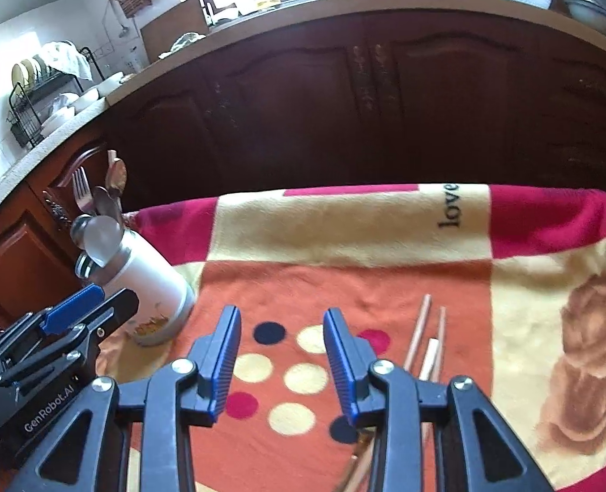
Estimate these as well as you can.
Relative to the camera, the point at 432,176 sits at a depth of 64.0 centimeters.
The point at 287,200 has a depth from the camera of 32.8 centimeters.
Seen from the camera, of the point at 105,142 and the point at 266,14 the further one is the point at 105,142.
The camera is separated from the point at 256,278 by 32.1 centimeters.
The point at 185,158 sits 79.1 centimeters from the camera.
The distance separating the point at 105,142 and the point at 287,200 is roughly 78.8 centimeters.
